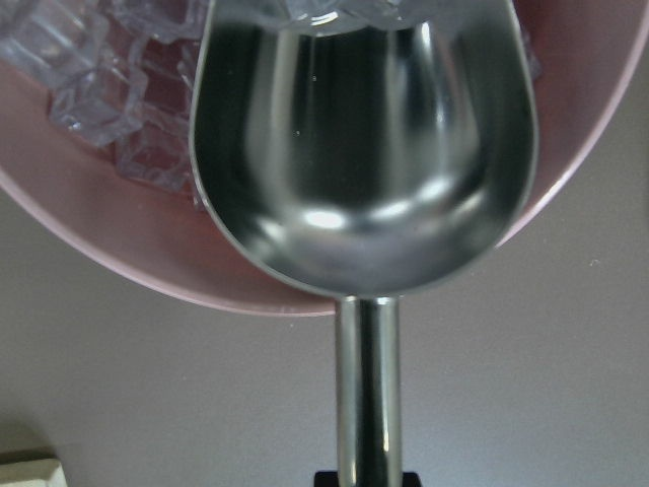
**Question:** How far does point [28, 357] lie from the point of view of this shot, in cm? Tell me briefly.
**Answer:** Seen from the camera, point [28, 357] lies at a depth of 23.5 cm.

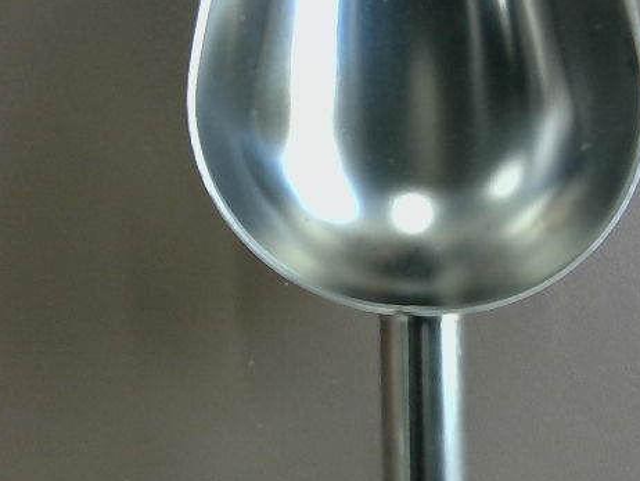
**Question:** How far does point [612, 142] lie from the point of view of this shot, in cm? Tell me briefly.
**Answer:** Seen from the camera, point [612, 142] lies at a depth of 16.0 cm.

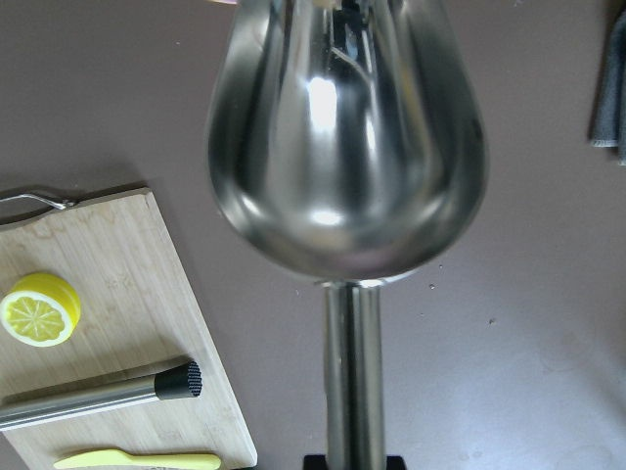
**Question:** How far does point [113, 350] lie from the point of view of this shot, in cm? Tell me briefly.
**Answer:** Seen from the camera, point [113, 350] lies at a depth of 41.8 cm.

